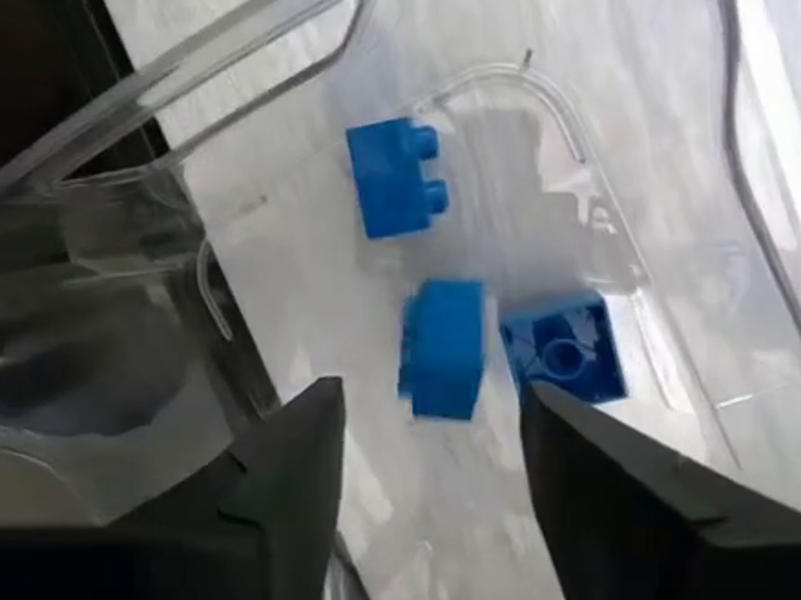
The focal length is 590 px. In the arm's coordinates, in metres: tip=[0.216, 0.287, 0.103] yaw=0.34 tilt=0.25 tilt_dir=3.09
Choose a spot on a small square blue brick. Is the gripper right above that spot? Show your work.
Small square blue brick: pixel (442, 356)
Where the gripper would land: (478, 302)
Offset right in the image ≈ -0.009 m
Offset up in the image ≈ -0.013 m
Image right, in the arm's axes = (cos(yaw), sin(yaw)) = (cos(0.34), sin(0.34)) = (0.943, 0.333)
Image up, in the arm's axes = (-sin(yaw), cos(yaw)) = (-0.333, 0.943)
Move = offset right × image right + offset up × image up = -0.009 × (0.943, 0.333) + (-0.013) × (-0.333, 0.943) = (-0.004, -0.015) m
Goal = tip + move = (0.216, 0.287) + (-0.004, -0.015) = (0.212, 0.272) m
Length of the move = √((-0.004)² + (-0.015)²) = 0.016 m
Lined up (within 0.02 m)? 0.016 < 0.02, so yes
